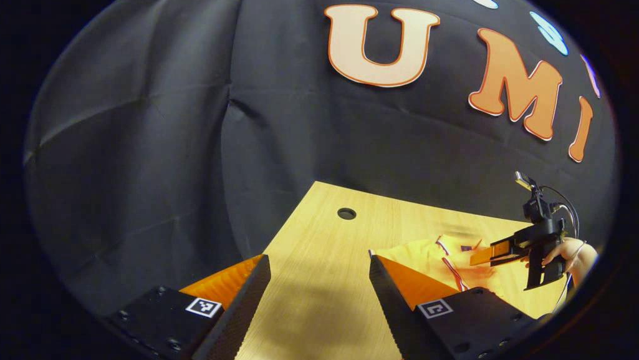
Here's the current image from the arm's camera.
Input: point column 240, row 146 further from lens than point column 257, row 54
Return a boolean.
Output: True
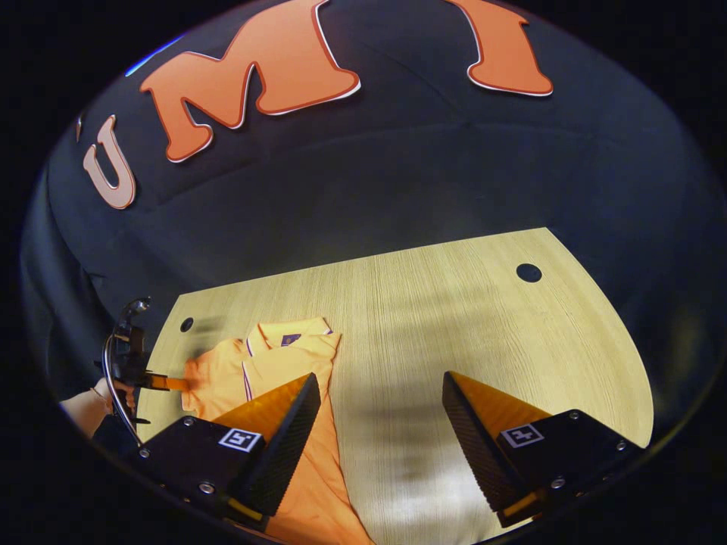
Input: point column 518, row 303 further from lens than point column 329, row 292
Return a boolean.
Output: False
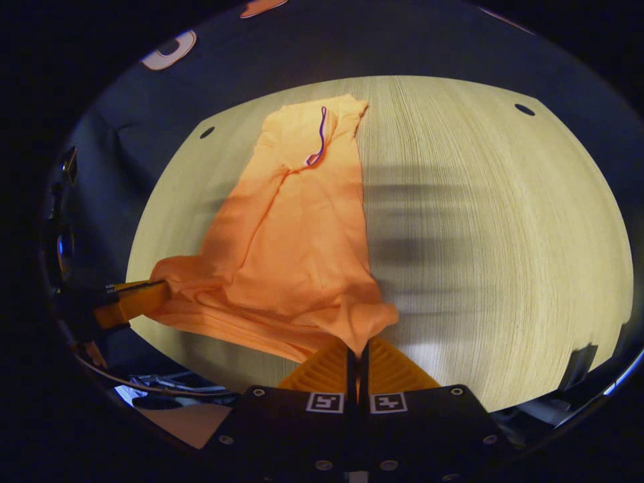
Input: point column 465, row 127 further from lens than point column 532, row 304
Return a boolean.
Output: True
